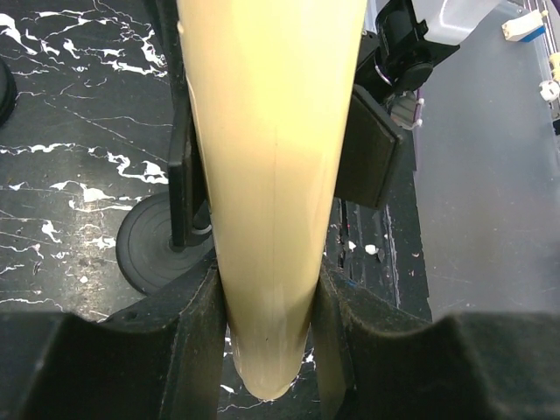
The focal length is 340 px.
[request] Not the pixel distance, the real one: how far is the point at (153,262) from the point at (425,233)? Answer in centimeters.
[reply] 36.2
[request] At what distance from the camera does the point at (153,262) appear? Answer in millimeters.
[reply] 336
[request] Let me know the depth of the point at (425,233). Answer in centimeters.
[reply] 48.0
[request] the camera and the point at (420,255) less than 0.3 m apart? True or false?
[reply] false
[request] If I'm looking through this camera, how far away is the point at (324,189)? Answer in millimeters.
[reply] 87
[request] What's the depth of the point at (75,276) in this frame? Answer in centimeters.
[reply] 30.9
